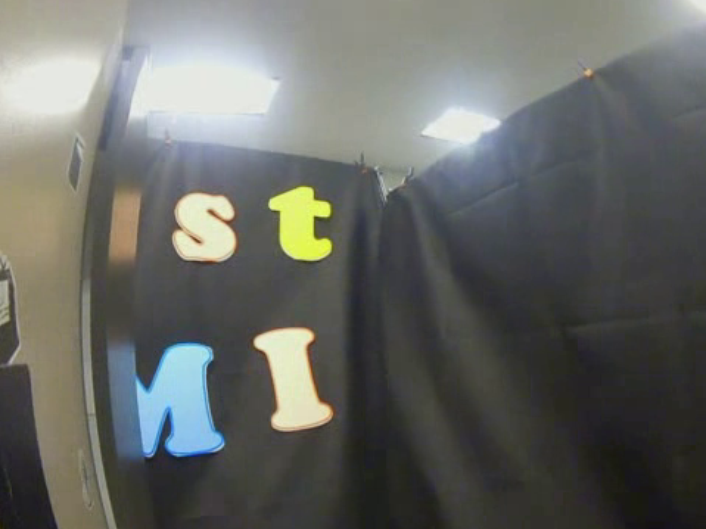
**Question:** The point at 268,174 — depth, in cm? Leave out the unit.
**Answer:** 130.5

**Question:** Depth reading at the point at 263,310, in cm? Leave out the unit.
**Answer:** 115.4

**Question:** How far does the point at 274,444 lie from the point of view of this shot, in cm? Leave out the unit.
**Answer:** 103.8

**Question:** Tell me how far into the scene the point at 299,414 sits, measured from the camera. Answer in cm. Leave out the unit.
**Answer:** 108.1

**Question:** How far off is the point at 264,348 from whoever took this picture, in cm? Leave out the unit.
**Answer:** 111.8

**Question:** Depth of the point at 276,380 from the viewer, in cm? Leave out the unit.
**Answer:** 110.1

